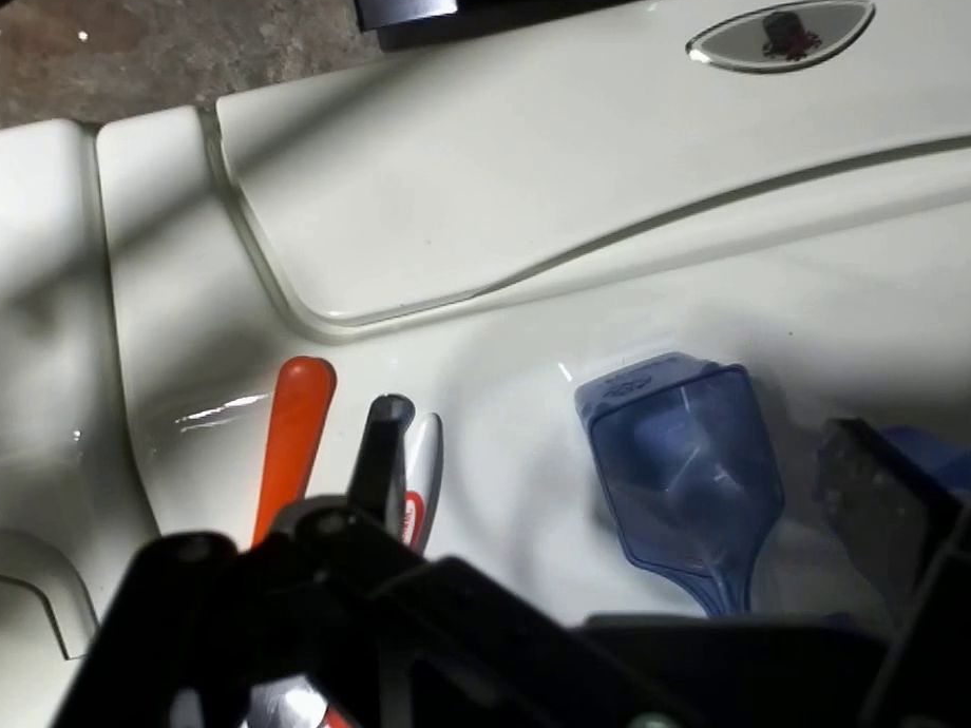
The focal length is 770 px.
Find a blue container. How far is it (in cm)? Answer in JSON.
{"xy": [669, 413], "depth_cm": 35.8}
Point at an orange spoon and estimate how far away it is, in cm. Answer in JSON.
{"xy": [303, 394], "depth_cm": 34.3}
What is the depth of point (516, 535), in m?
0.37
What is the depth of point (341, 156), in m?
0.38
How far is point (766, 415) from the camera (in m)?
0.37
